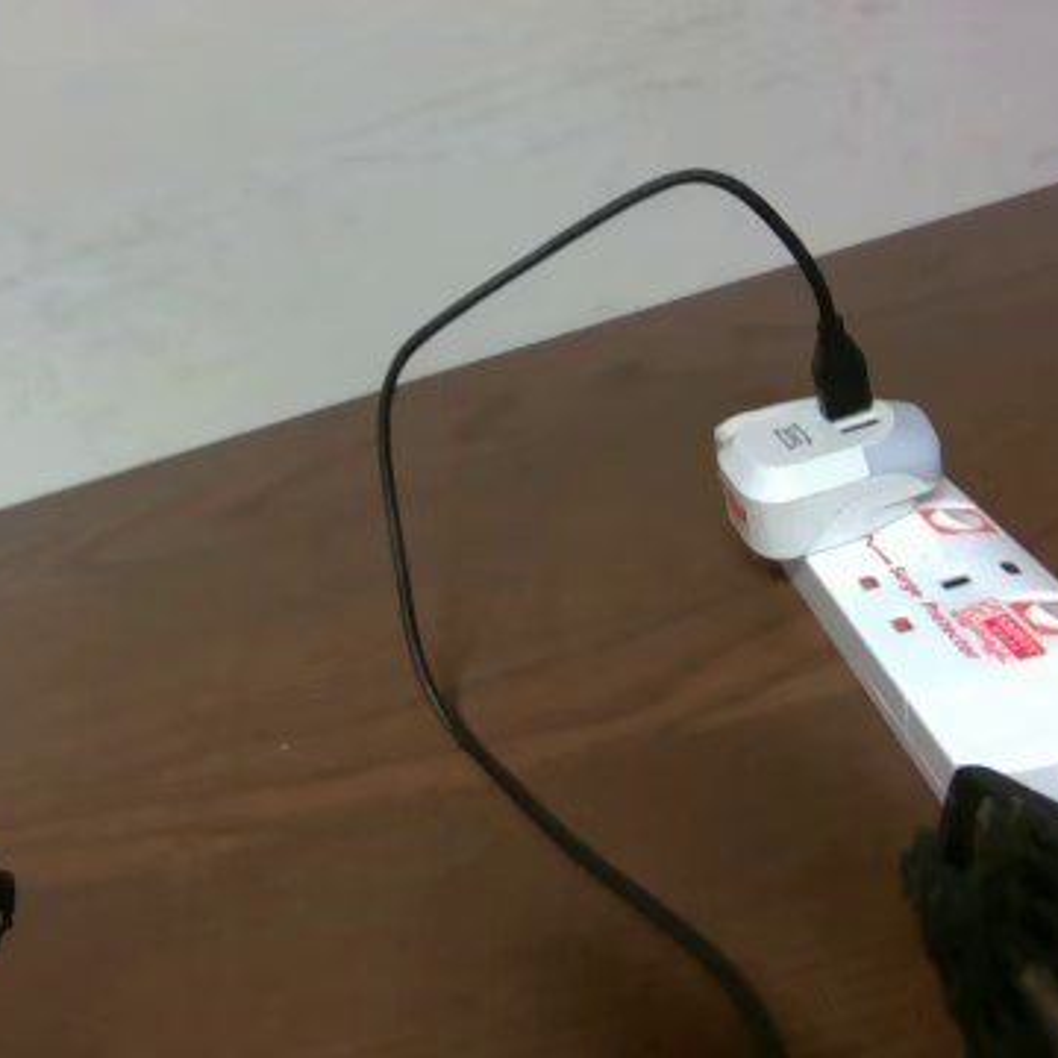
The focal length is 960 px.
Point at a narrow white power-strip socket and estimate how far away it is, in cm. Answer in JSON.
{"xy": [1009, 686], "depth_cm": 25.6}
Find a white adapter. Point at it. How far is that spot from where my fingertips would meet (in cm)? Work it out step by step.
Where the fingertips would meet: at (427, 874), depth ≈ 9.5 cm
White adapter: at (821, 474), depth ≈ 31.6 cm
Forward = object depth - fingertip depth = 31.6 - 9.5 = 22.1 cm
Right of the fingertips ≈ 13.0 cm
Down from the fingertips ≈ -5.1 cm
Straight-line distance = sqrt(forward^2 + right^2 + down^2) = sqrt(22.1^2 + 13.0^2 + (-5.1)^2) = 26.1 cm
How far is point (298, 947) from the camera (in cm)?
28.5
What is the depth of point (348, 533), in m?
0.477
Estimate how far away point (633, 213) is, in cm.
57.2
